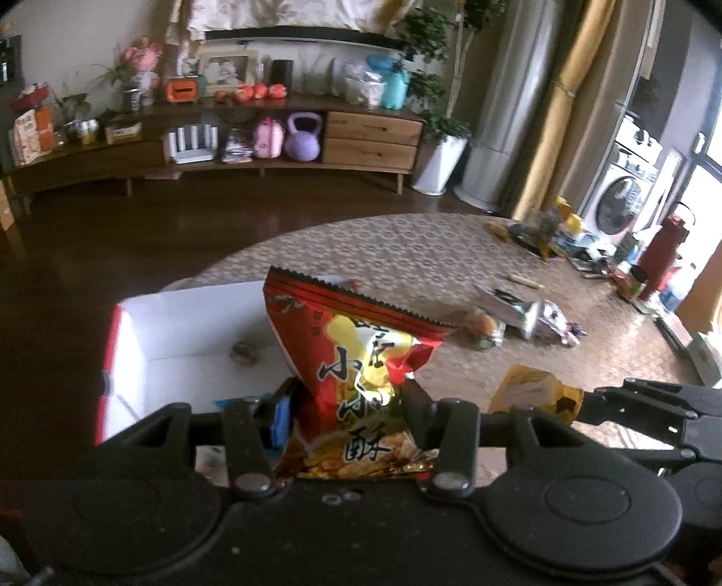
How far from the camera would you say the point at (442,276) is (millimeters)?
591
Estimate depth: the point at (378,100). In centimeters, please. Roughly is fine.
149
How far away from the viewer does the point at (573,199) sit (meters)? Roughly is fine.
1.56
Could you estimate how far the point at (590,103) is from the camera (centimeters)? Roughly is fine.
120
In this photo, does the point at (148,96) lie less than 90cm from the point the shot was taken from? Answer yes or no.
No.
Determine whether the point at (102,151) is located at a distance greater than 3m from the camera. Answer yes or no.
No.
